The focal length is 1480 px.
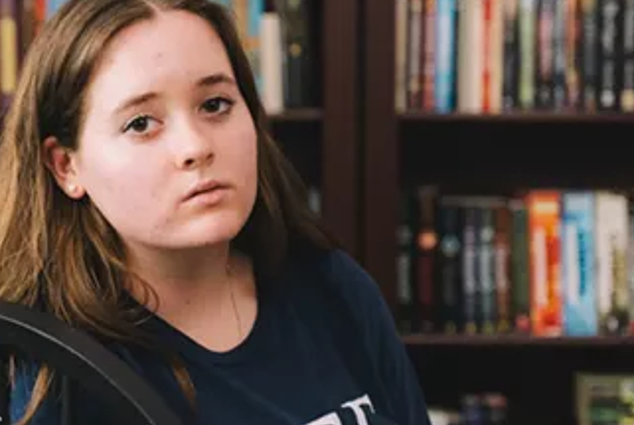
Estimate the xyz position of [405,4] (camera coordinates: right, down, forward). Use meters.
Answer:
(0.15, -0.35, 2.57)

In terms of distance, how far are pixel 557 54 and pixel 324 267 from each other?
1.36 m

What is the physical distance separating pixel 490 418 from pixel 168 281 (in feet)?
4.93

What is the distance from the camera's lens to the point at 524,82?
102 inches

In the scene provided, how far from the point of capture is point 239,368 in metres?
1.17

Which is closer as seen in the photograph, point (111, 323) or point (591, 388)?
point (111, 323)

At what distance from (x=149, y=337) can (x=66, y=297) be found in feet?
0.23

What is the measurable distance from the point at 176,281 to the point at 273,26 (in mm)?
1414

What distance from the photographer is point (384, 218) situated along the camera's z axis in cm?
252

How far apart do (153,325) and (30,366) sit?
7.1 inches

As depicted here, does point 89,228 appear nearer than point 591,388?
Yes

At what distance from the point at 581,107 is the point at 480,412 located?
55 cm

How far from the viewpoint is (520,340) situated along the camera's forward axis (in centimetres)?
257

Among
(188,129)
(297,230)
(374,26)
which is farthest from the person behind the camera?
(374,26)

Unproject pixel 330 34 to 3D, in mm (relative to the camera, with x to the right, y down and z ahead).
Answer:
(23, -299, 2511)

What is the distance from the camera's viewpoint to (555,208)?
8.52 feet

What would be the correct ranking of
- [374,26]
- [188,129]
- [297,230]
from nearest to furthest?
1. [188,129]
2. [297,230]
3. [374,26]

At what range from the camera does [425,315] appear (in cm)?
258

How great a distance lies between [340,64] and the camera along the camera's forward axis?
2513 millimetres

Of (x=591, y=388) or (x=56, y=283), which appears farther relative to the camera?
(x=591, y=388)

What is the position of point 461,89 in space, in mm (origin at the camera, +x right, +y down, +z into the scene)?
(247, -211, 2593)

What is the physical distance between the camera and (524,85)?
259 cm

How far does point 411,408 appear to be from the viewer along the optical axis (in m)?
1.32
